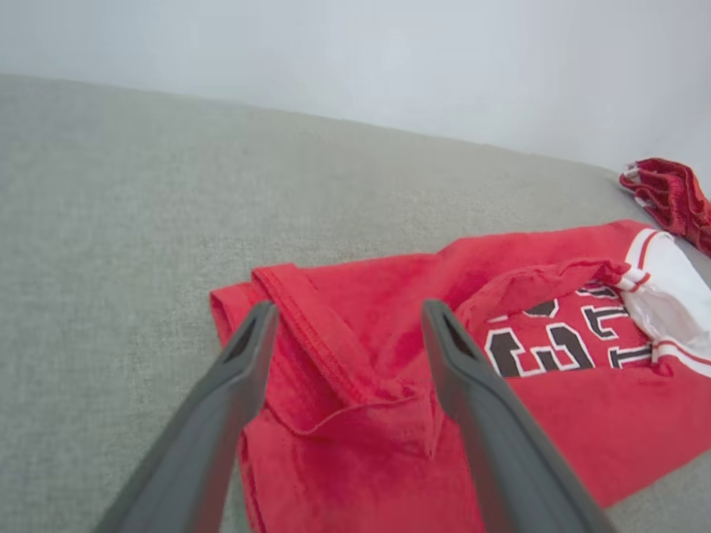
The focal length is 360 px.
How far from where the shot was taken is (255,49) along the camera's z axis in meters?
0.482

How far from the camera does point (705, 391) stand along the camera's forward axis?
0.793 ft

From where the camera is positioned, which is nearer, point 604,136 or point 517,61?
point 517,61

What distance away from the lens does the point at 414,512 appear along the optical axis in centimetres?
14.5

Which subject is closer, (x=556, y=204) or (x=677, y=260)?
(x=677, y=260)

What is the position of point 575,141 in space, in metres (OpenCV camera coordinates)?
(0.477, -0.272, 0.796)

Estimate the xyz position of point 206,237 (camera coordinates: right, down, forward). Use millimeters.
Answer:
(-83, -16, 199)

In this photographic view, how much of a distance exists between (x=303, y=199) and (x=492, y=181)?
0.708ft

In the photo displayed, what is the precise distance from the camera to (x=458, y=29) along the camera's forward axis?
0.554 metres

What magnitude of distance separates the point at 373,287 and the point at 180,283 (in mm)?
102

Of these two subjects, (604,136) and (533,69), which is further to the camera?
(604,136)

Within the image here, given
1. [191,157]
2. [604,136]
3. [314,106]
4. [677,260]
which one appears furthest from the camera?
[604,136]

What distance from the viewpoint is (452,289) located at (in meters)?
0.219

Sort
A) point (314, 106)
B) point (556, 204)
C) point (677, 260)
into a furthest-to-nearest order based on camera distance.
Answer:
point (314, 106) → point (556, 204) → point (677, 260)

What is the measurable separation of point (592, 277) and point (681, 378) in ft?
0.283

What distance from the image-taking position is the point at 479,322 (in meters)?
0.212

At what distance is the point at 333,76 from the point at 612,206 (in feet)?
1.357

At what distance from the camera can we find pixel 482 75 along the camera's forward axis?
62.0 centimetres

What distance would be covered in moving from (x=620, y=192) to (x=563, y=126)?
326 mm

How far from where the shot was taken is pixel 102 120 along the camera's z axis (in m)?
0.253

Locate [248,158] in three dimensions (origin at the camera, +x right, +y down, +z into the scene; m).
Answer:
(-0.079, -0.080, 0.266)

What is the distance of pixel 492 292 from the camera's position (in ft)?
0.705

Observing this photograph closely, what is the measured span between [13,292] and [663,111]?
1.128 meters
